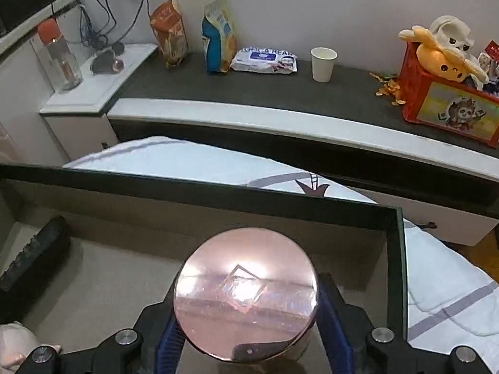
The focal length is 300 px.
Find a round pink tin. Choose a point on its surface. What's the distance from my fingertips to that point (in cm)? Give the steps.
Where the fingertips would meet: at (254, 288), depth ≈ 12.9 cm
Round pink tin: at (246, 298), depth ≈ 8.8 cm
Ahead = object depth − fingertip depth = 8.8 − 12.9 = -4.1 cm
Right of the fingertips ≈ -0.3 cm
Down from the fingertips ≈ -0.8 cm
Total distance = √(ahead² + right² + down²) = √((-4.1)² + (-0.3)² + (-0.8)²) = 4.2 cm
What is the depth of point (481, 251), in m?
0.879
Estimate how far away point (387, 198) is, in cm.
72.5
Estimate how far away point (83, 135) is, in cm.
84.4
